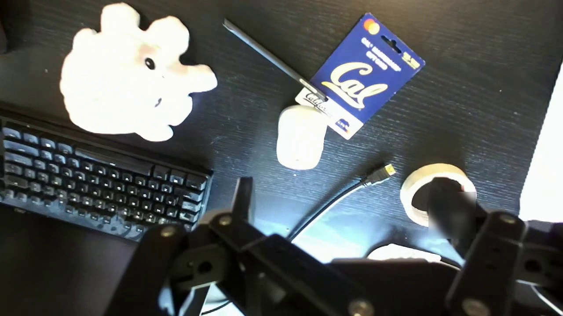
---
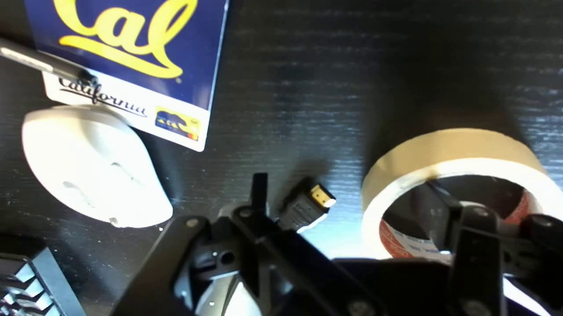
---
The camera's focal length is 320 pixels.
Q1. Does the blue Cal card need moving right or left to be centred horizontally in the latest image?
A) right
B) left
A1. A

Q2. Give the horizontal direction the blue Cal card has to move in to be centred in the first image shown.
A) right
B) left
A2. B

